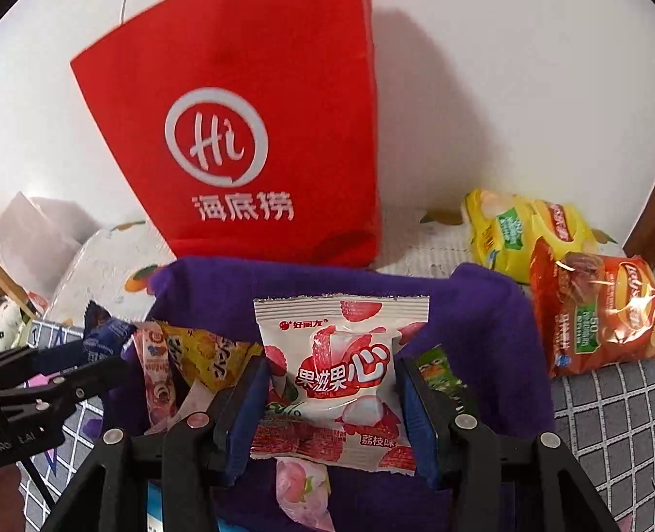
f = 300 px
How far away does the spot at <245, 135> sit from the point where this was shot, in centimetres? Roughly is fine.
Depth: 19 centimetres.
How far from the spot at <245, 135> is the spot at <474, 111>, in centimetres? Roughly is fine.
Around 24 centimetres.
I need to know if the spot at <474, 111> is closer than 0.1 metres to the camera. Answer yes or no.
No.
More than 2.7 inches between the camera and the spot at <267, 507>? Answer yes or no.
Yes.
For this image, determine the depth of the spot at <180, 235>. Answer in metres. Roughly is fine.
The depth is 0.28 metres.
